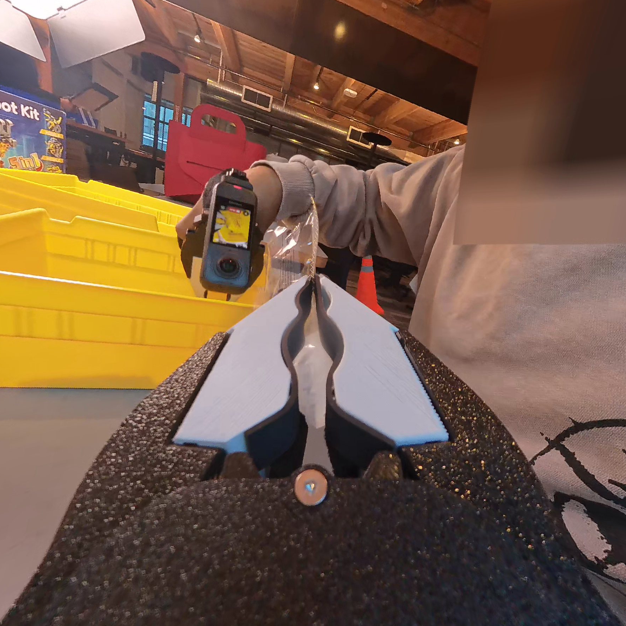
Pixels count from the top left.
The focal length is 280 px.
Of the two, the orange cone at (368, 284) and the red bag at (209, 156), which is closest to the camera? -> The red bag.
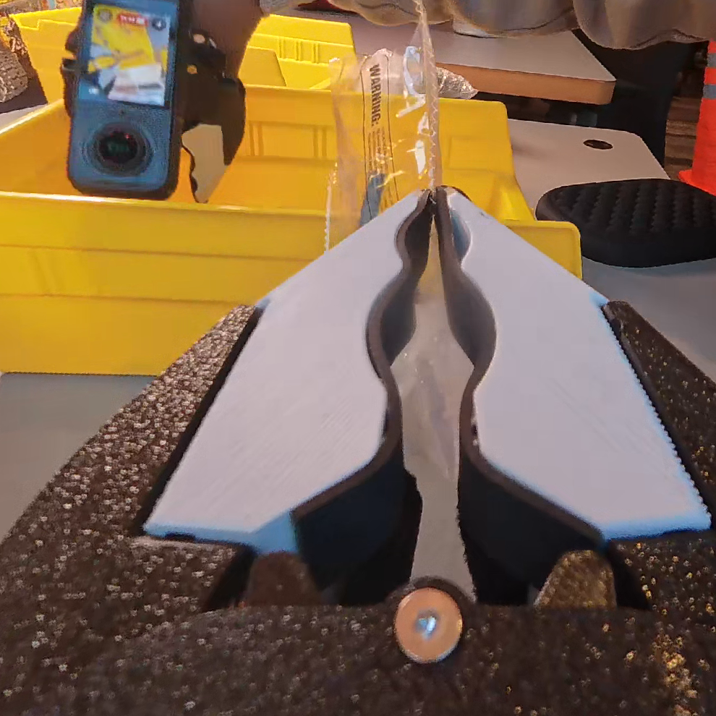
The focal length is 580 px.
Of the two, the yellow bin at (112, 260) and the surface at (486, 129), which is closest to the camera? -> The yellow bin at (112, 260).
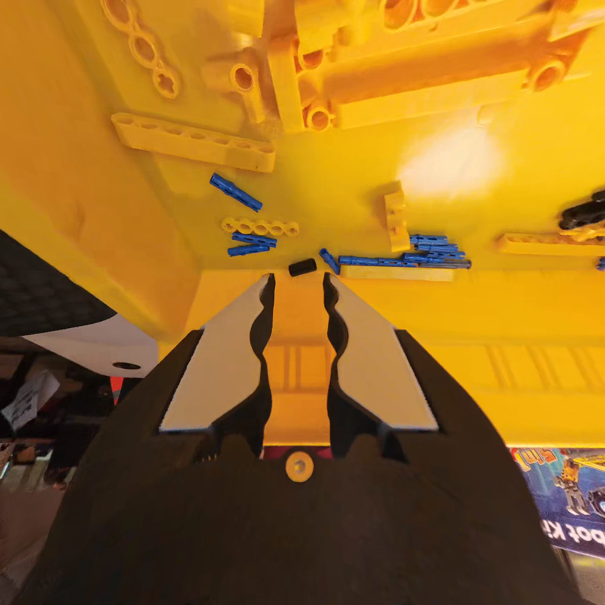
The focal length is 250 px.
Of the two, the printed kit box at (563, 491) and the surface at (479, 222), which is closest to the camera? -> The surface at (479, 222).
